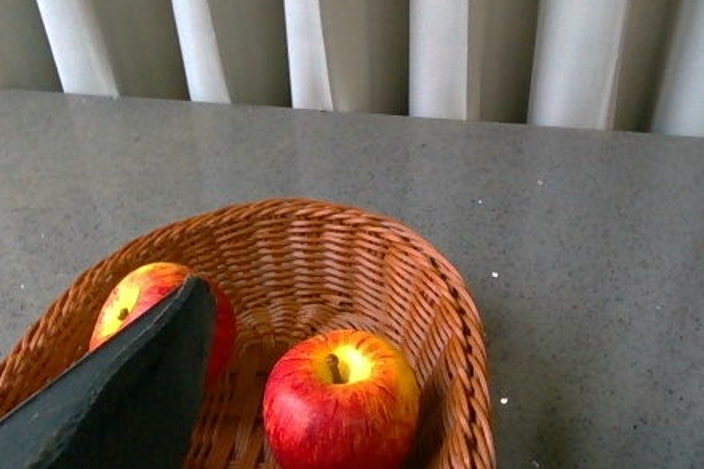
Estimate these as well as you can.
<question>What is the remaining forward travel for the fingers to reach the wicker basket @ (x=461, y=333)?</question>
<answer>About 0.162 m.</answer>
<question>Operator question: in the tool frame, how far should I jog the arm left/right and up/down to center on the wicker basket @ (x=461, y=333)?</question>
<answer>Right by 0.019 m, then down by 0.169 m.</answer>
